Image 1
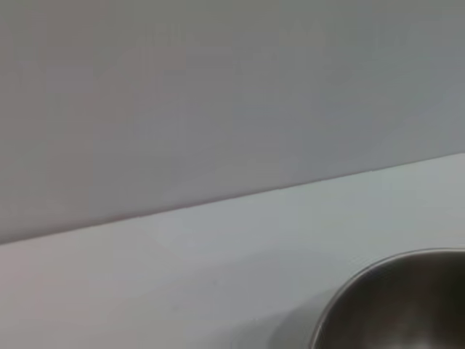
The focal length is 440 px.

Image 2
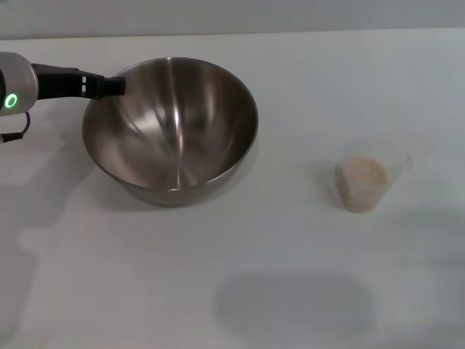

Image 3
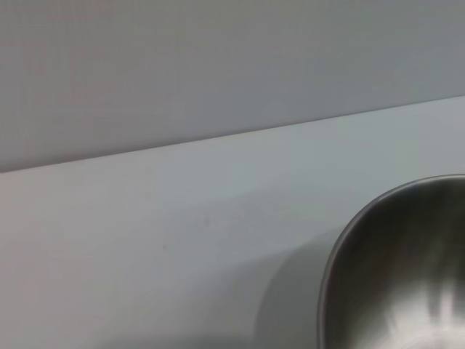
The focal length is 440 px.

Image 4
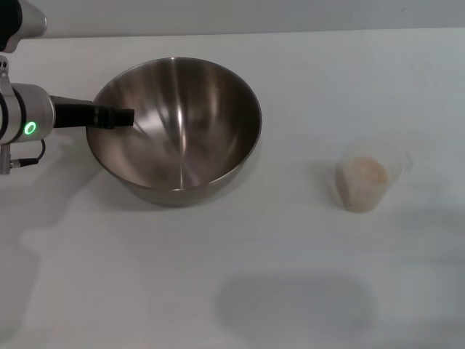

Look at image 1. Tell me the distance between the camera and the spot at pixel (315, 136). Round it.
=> 41 cm
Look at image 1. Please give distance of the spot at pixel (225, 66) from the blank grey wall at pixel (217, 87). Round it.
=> 2 cm
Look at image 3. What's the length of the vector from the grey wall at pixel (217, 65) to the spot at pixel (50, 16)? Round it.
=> 12 cm
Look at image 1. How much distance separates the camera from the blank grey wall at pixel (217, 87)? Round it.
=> 35 cm
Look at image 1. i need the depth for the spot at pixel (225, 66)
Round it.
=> 34 cm
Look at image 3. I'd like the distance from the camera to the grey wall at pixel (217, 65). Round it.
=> 35 cm
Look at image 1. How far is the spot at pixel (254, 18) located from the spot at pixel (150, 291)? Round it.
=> 23 cm
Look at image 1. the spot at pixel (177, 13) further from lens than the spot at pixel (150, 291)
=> Nope
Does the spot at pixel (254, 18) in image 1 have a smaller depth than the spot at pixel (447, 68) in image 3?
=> Yep
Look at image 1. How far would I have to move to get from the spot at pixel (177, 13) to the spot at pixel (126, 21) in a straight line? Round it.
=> 4 cm
